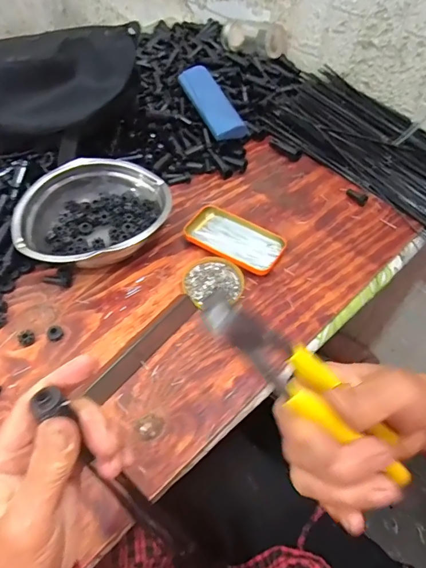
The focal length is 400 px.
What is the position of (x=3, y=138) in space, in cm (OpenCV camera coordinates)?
(-33.9, -23.6, 65.5)

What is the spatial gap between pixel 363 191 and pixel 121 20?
3.701ft

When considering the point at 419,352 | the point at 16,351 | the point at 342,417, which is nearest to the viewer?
the point at 342,417

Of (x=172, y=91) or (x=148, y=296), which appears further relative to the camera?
(x=172, y=91)

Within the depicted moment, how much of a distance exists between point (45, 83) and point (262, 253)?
42.3 cm

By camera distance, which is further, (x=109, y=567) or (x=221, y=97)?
(x=221, y=97)

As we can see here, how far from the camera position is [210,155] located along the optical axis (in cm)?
71.5

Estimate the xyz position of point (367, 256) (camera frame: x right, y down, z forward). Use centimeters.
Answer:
(24.0, -4.2, 62.9)

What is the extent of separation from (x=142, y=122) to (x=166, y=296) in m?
0.351

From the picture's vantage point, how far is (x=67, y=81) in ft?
2.061

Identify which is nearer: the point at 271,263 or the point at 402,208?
the point at 271,263

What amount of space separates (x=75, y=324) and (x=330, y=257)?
0.375 m

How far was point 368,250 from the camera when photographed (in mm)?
635

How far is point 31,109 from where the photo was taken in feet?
2.070

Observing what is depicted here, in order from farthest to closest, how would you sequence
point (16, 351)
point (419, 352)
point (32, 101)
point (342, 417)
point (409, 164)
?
point (419, 352) > point (409, 164) > point (32, 101) > point (16, 351) > point (342, 417)

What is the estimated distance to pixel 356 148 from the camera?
74.0 centimetres

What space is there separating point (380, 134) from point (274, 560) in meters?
0.713

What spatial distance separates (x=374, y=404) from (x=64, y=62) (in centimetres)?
64.9

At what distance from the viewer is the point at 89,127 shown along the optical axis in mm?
656

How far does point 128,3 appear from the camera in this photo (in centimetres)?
128.5

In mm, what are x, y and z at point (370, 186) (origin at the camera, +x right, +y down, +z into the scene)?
(274, -169, 702)

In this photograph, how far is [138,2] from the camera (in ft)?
4.117

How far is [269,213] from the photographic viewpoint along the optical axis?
0.662 metres
